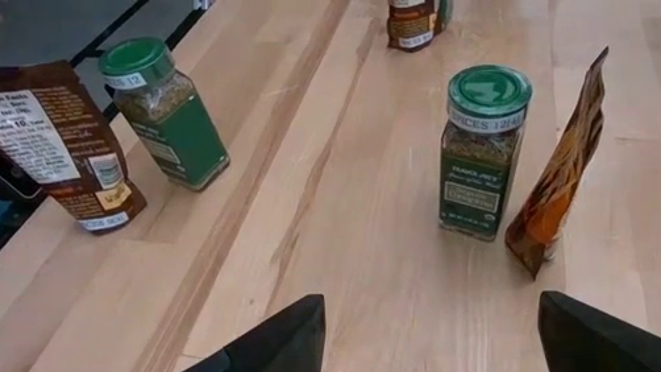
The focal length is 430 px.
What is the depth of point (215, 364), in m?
0.07
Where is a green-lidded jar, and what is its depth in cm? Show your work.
Location: (157, 99)
Edge pixels: (137, 132), (196, 91)
Apparent size = sqrt((196 - 137)**2 + (132 - 91)**2) = 72 px
Real size ~ 5.1 cm
Depth = focal length * real size / apparent size = 430 * 5.1 / 72 = 30.5 cm
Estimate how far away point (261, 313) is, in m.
0.28
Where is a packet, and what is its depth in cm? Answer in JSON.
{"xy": [32, 110], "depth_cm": 26.8}
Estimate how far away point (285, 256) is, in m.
0.30
